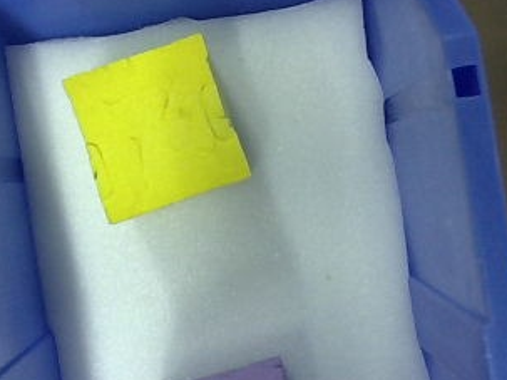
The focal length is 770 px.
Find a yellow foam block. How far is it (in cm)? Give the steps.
Location: (163, 141)
Opposite edges: (132, 57), (180, 198)
Size in the image = √((180 − 132)² + (198 − 57)²) = 149 px
Actual size ≈ 5.8 cm
Depth = focal length × actual size / size in the image = 770 × 5.8 / 149 = 30.0 cm
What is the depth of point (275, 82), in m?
0.358
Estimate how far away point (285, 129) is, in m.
0.358
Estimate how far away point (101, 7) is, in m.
0.347
